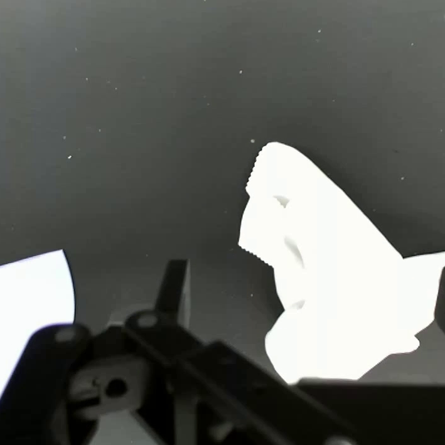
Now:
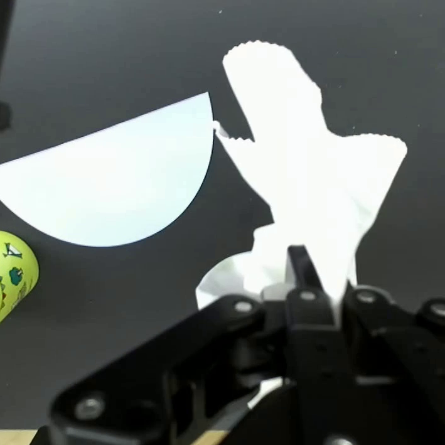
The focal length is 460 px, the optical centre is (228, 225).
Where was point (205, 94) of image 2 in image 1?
[59, 251]
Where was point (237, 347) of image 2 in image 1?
on the gripper
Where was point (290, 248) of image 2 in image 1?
moved
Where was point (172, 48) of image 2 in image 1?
[10, 195]
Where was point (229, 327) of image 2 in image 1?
on the gripper
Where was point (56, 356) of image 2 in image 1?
out of view
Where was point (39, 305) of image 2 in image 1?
out of view
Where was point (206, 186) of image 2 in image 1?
hidden
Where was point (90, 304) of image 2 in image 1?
out of view
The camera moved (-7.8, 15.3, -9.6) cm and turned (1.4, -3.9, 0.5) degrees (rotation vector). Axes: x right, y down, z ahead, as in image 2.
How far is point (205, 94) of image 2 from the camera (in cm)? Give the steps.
Match in image 1: (59, 251)
Lens distortion: small
With the camera's turn undone = (59, 251) rotated by (-1.4, 3.9, -0.5) degrees = (94, 263)
Shift in y = 263 - 94 = 169 px
Pixels from centre = 263 - 225 = 38 px
Depth = (focal length × move down - pixels from centre × move ahead) / shift = (460 × 15.3 - 38 × (-9.6)) / 169 = (7038 - (-364.8)) / 169 = 7402.8 / 169 = 43.8 cm
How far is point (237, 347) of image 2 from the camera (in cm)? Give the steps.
Match in image 1: it moves with the camera, so can't triangulate
Depth by eye ≈ 11.6 cm
